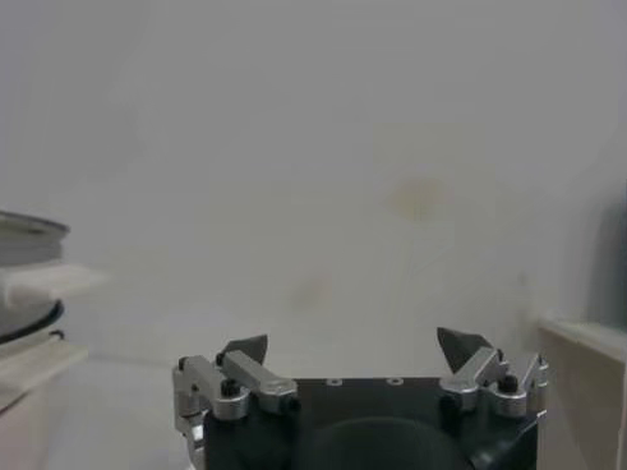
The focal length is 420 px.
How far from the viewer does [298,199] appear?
0.68 metres

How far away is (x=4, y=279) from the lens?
281mm

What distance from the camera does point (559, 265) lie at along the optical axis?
28.46 inches

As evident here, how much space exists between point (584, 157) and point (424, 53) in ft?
1.11

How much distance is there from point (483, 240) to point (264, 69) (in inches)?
18.00

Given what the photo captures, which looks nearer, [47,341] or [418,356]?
[47,341]

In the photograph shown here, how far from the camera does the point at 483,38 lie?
69.4 centimetres

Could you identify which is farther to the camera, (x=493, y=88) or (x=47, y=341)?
(x=493, y=88)

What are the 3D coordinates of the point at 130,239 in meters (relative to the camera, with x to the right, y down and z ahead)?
(-0.280, 0.007, 0.661)

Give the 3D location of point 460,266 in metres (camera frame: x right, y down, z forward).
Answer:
(0.251, 0.054, 0.706)

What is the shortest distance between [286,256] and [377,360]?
0.23 m

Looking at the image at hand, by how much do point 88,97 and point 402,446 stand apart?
0.70 m

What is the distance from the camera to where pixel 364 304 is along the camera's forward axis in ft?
2.27

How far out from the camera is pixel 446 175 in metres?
0.70

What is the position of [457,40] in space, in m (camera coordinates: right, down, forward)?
(0.241, -0.324, 0.691)

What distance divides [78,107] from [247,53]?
10.50 inches

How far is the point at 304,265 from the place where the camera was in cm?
68.3

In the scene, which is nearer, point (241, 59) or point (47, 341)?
point (47, 341)

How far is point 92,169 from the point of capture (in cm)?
65.4

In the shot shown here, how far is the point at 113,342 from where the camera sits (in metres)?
0.66

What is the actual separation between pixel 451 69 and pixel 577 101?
238 millimetres
